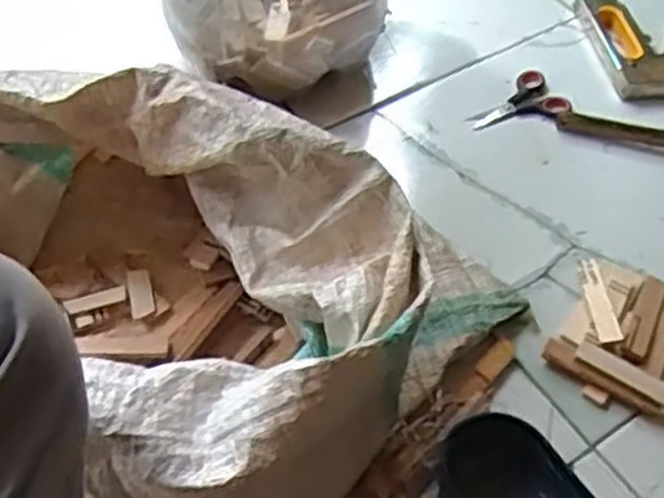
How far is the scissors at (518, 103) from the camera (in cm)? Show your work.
Edge pixels: (469, 122), (569, 101)
Real size parallel to the image plane ≈ 11.4 cm
Size in the image = sqrt((569 - 469)^2 + (122 - 101)^2) = 102 px
Focal length ≈ 810 px
Depth = focal length * real size / size in the image = 810 * 11.4 / 102 = 90.5 cm
